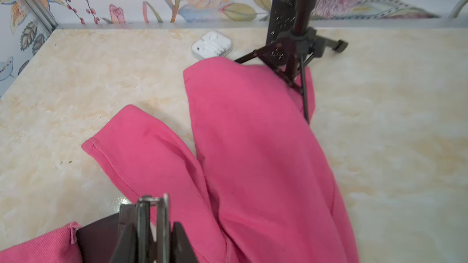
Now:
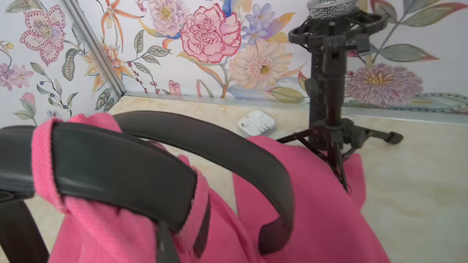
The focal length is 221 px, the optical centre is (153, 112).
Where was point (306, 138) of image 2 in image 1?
[265, 55]
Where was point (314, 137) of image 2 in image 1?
[273, 53]
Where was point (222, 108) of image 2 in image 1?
[173, 33]
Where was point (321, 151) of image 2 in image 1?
[279, 67]
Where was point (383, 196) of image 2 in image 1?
[331, 103]
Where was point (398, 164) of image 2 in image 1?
[342, 71]
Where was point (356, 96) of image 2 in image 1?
hidden
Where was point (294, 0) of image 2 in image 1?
out of view
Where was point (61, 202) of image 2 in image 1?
moved
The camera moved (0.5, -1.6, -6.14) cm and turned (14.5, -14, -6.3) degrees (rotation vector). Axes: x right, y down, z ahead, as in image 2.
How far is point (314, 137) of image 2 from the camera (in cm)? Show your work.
Same point in image 1: (273, 53)
Lens distortion: small
Corrected for the turn = (273, 53) rotated by (-14.5, 14, 6.3) degrees = (354, 124)
Disparity in x = 354 − 314 = 40 px
Pixels from centre = 354 − 153 = 201 px
Depth = (focal length × move right − pixels from centre × move ahead) ÷ disparity = (221 × 0.5 − 201 × (-6.14)) ÷ 40 = (110.5 − (-1234.14)) ÷ 40 = 1344.64 ÷ 40 = 33.6 cm
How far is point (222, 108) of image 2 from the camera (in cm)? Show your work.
Same point in image 1: (173, 33)
Lens distortion: small, but non-square pixels can throw off triangulation
Estimated depth ≈ 55.1 cm
